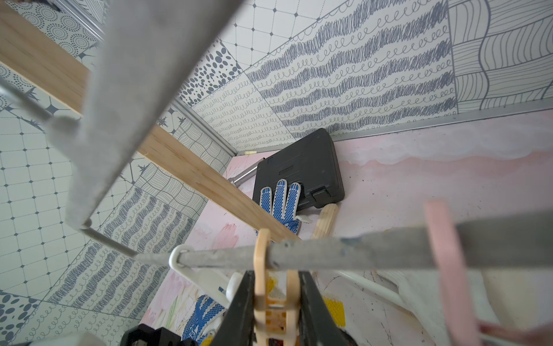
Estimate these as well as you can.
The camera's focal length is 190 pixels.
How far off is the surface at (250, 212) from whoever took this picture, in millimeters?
Approx. 253 mm
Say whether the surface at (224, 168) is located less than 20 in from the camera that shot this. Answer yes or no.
No
